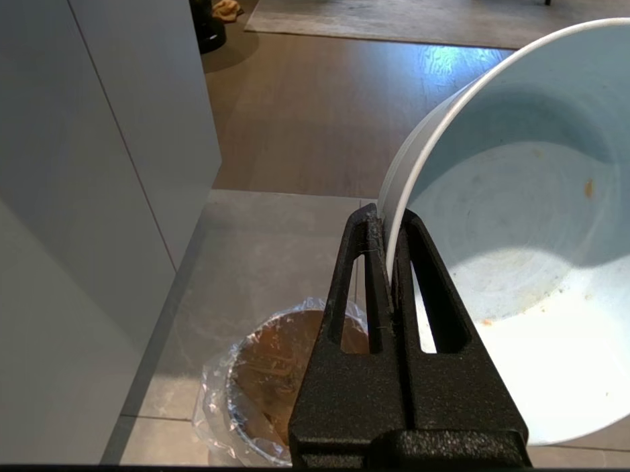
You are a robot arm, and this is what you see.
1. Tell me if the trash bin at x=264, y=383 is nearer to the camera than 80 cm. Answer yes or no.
Yes.
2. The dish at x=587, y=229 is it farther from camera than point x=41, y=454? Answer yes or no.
No.
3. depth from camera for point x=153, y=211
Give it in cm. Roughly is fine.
73
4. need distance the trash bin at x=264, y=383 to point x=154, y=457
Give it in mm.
306
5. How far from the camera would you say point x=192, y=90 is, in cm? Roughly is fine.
84
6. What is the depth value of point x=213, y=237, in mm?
1028
